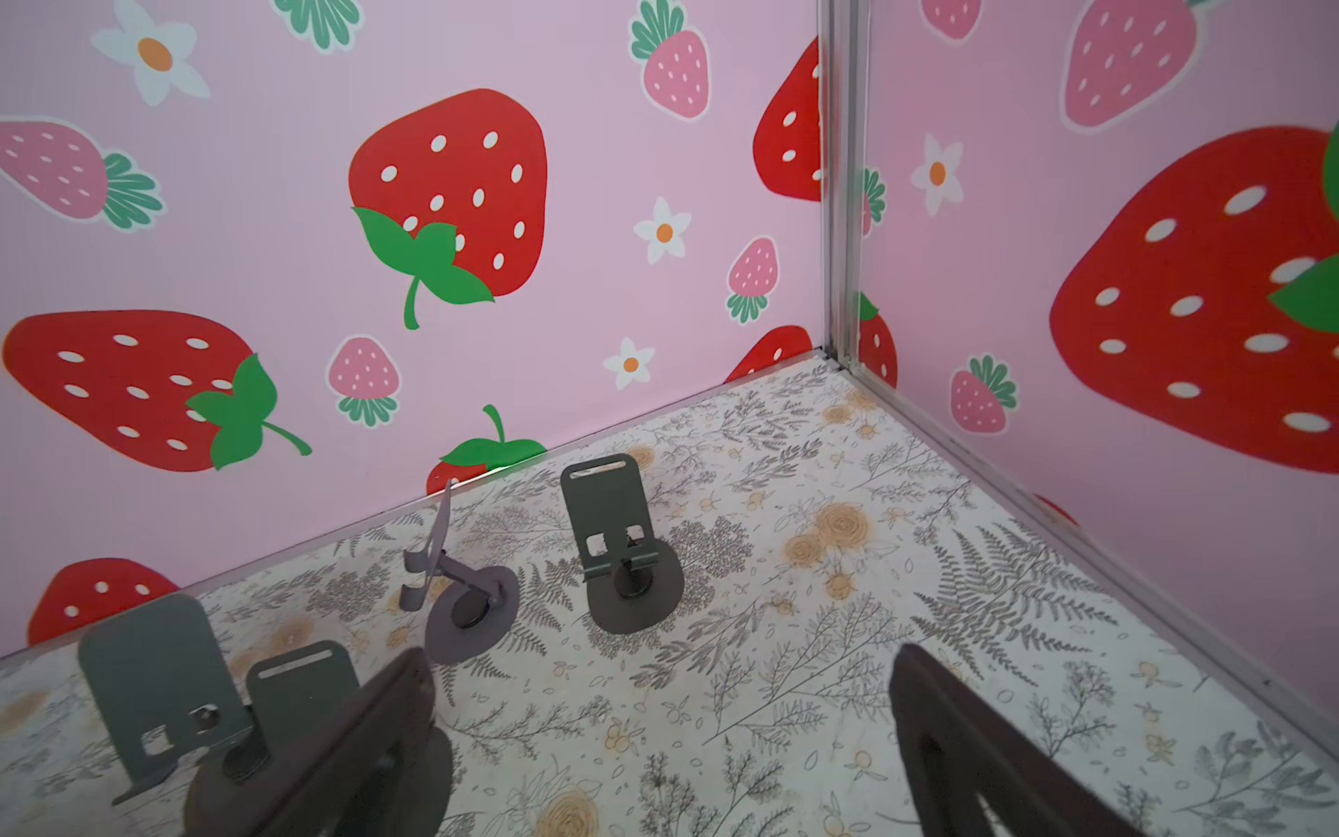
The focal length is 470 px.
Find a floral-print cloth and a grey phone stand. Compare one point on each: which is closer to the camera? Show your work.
Floral-print cloth: at (713, 725), depth ≈ 30.5 cm
Grey phone stand: at (621, 536), depth ≈ 35.2 cm
Compare the depths: 30.5 < 35.2
Closer to the camera: floral-print cloth
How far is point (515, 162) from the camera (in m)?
0.44
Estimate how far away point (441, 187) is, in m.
0.43
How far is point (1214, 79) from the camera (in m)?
0.23
